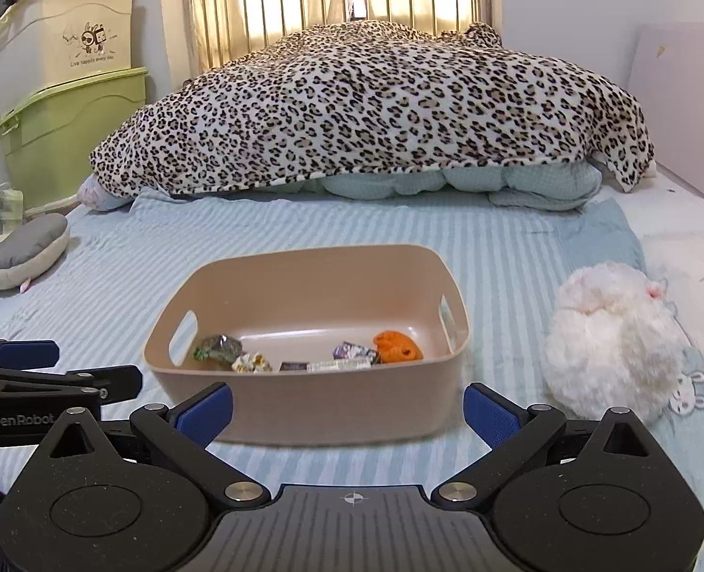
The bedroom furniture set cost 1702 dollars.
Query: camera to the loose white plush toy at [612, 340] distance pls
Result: 29.9 centimetres
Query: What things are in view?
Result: Bed, bin with small items, leopard-print blanket, fluffy white object, green storage box, grey cushion, curtains, gripper.
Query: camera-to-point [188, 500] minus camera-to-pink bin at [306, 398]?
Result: -23.0 centimetres
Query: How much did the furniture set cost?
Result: 1702 dollars
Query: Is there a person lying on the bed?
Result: No, nobody can be seen on the bed.
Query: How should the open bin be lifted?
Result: Hold it by the cut-out handles on both ends and keep it level so nothing spills.
